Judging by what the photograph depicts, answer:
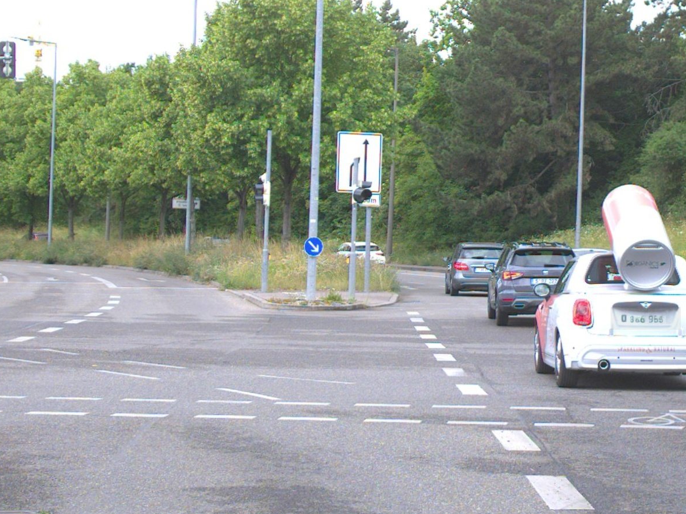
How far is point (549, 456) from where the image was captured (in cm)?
1370

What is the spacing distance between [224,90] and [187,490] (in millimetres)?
50298

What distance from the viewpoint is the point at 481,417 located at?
16.8 metres

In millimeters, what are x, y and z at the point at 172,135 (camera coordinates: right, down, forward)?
(-6679, -4755, 78193)

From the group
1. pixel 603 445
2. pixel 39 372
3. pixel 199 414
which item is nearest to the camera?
pixel 603 445

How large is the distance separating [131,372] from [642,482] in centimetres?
1071

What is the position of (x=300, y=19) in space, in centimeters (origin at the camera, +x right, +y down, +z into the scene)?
(-133, -734, 6183)

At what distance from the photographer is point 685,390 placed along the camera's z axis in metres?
20.6

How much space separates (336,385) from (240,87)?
41341 millimetres

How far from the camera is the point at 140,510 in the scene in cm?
1085

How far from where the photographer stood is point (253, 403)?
18035 millimetres

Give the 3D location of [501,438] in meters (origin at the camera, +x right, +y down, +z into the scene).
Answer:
(1.20, 1.36, 14.97)

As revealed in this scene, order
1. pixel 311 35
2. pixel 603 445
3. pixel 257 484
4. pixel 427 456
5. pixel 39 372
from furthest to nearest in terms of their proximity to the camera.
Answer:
pixel 311 35
pixel 39 372
pixel 603 445
pixel 427 456
pixel 257 484

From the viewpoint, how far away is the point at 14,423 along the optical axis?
15690 millimetres

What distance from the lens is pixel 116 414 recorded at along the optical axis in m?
16.7

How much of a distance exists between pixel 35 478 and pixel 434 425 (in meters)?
4.60

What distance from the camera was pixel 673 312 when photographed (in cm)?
1963

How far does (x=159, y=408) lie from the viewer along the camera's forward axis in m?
17.2

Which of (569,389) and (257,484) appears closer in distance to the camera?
(257,484)

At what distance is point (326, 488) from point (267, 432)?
3.45 m

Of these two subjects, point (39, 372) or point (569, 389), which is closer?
point (569, 389)

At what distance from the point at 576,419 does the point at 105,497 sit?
6.30m

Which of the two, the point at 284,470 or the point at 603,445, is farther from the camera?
the point at 603,445
